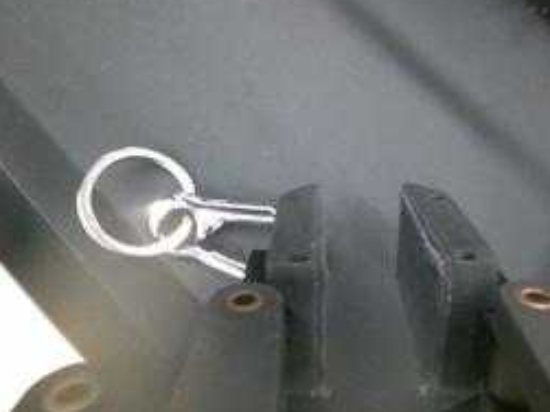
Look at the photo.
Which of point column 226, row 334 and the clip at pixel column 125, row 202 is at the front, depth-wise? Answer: Going with point column 226, row 334.
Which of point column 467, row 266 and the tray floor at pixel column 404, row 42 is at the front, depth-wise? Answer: Going with point column 467, row 266.
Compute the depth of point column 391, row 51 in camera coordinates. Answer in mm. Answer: Somewhere near 136 mm.
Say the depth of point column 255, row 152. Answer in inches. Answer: It's roughly 5.5 in from the lens.
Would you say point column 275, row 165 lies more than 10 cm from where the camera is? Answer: Yep.
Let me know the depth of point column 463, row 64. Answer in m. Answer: That's 0.133 m.
